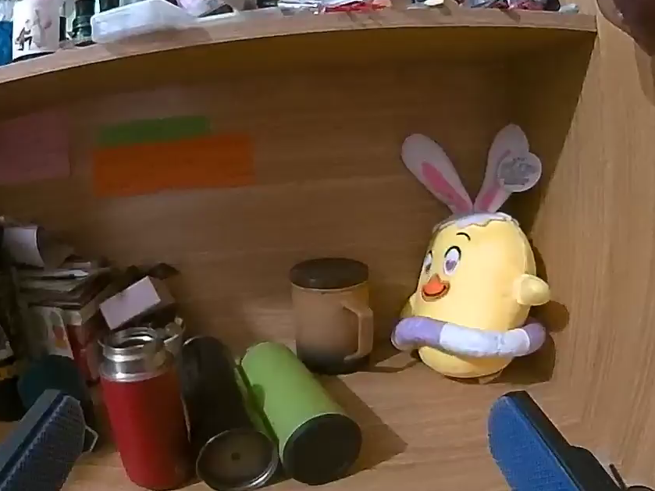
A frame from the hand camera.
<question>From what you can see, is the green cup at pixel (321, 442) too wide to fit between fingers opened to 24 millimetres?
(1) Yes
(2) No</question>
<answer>1</answer>
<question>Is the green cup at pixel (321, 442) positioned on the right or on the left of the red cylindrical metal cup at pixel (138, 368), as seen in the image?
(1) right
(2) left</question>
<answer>1</answer>
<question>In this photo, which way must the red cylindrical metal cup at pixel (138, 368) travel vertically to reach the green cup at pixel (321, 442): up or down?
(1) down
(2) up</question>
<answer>1</answer>
